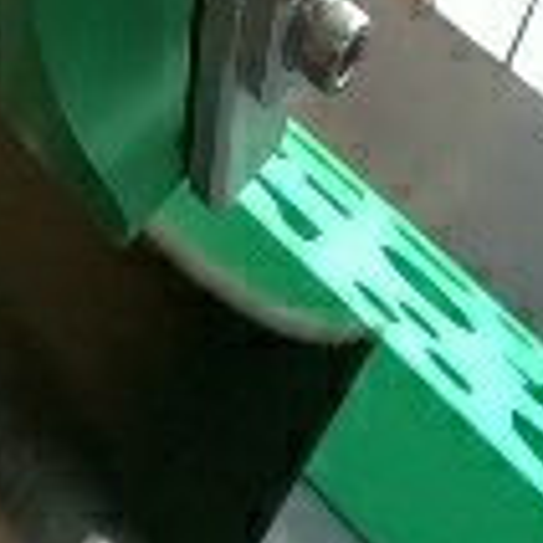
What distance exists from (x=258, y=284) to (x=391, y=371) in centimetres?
5.2

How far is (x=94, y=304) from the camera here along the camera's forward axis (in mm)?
199

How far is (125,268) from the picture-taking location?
0.643 ft

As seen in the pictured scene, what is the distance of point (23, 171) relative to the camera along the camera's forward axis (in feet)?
0.673

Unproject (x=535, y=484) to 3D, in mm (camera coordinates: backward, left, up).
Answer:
(-284, -84, -52)

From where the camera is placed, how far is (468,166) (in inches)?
23.43

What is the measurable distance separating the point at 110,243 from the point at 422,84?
1.452 ft

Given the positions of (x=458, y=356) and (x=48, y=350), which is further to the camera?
(x=458, y=356)

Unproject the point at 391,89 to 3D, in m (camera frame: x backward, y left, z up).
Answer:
(-0.608, -0.085, 0.100)

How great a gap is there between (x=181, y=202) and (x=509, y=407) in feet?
0.459

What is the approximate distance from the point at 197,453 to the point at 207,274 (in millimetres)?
32

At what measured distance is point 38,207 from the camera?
20.4cm

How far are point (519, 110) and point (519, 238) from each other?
0.067 metres

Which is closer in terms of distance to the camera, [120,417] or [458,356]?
[120,417]

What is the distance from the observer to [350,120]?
614 millimetres

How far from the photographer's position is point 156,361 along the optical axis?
0.194m

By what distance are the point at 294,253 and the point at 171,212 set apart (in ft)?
0.157

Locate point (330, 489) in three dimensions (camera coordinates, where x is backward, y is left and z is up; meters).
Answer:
(-0.301, -0.020, -0.059)

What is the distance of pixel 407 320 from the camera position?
13.03 inches

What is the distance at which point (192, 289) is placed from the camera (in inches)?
7.50
